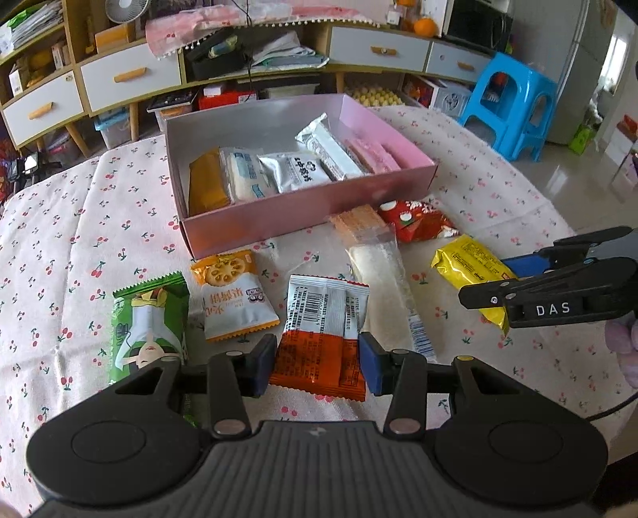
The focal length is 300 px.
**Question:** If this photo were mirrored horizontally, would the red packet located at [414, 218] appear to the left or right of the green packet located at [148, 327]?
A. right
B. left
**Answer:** B. left

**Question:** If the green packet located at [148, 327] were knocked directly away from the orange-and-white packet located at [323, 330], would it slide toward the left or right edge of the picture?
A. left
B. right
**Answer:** A. left

